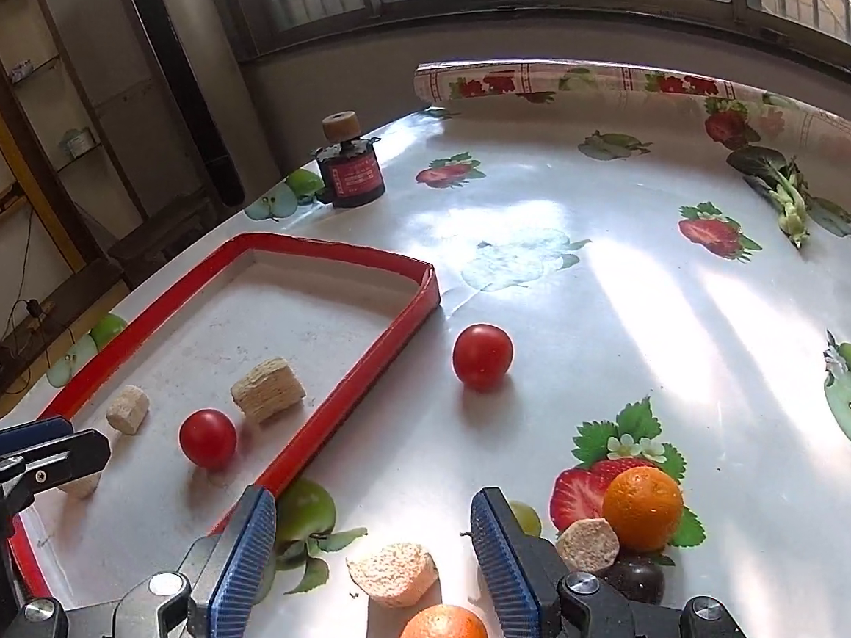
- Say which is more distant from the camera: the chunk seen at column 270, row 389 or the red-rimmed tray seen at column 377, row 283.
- The red-rimmed tray
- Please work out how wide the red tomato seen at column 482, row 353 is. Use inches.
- 1.2 in
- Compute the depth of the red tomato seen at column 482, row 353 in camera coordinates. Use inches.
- 8.8 in
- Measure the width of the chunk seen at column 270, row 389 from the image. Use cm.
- 3.6 cm
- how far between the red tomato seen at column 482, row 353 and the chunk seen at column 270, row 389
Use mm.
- 115 mm
